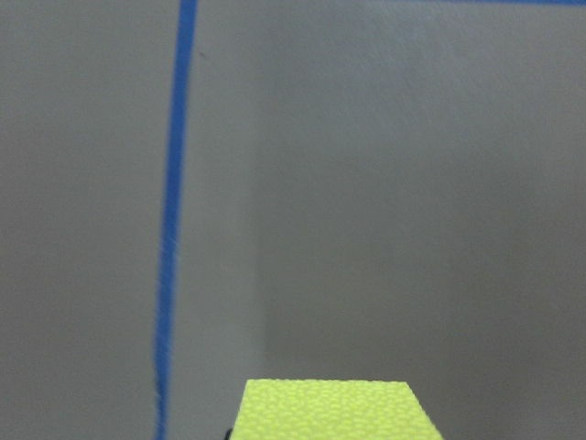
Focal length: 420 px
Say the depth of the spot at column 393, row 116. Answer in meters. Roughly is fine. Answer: The spot at column 393, row 116 sits about 0.21 m away.
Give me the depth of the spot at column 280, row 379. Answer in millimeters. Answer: The spot at column 280, row 379 sits about 219 mm away.
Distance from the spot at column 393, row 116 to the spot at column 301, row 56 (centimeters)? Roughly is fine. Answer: About 6 cm.
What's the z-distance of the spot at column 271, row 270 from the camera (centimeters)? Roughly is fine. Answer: The spot at column 271, row 270 sits about 22 cm away.
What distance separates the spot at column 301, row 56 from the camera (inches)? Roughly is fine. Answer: The depth is 9 in.
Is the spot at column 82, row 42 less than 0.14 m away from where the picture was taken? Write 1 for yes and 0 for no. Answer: 0
